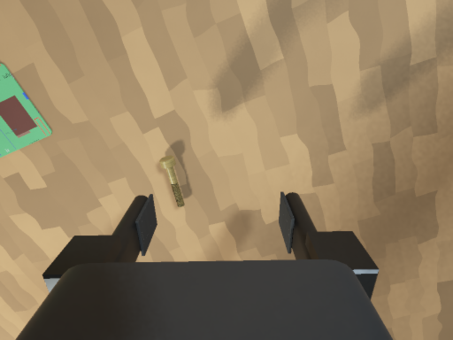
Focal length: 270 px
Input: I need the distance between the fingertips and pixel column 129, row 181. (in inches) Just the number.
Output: 3.5
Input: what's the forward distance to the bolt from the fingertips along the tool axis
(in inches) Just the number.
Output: 1.4
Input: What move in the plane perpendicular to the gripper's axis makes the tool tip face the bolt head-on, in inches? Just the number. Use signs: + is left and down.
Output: 1.5, -0.6
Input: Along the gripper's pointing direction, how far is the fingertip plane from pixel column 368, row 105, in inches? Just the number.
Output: 1.8
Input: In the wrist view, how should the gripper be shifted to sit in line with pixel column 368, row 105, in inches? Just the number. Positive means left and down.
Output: -4.2, -2.2
